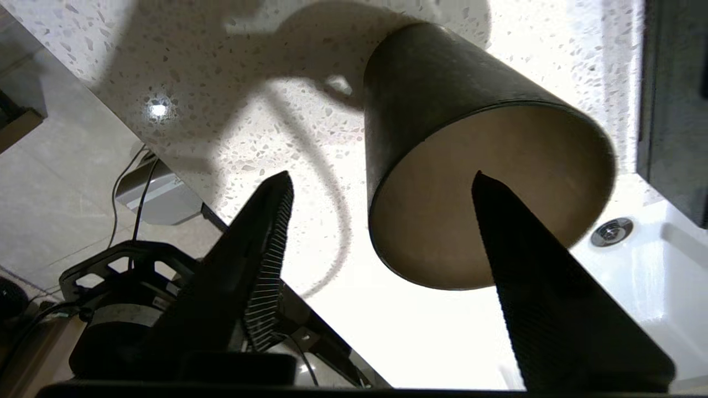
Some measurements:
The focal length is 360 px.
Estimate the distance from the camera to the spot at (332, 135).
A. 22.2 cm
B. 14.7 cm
A. 22.2 cm
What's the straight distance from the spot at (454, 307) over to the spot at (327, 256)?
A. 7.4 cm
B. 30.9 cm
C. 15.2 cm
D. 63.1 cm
C. 15.2 cm
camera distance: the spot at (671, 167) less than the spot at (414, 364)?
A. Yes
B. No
A. Yes
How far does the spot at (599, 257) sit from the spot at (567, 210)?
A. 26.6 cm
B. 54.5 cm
B. 54.5 cm
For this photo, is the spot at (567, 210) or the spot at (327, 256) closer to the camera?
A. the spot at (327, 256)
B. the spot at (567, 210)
B. the spot at (567, 210)
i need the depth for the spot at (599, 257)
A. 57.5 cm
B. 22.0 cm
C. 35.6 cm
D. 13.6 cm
A. 57.5 cm
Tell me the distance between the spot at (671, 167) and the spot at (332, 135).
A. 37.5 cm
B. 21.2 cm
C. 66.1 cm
B. 21.2 cm
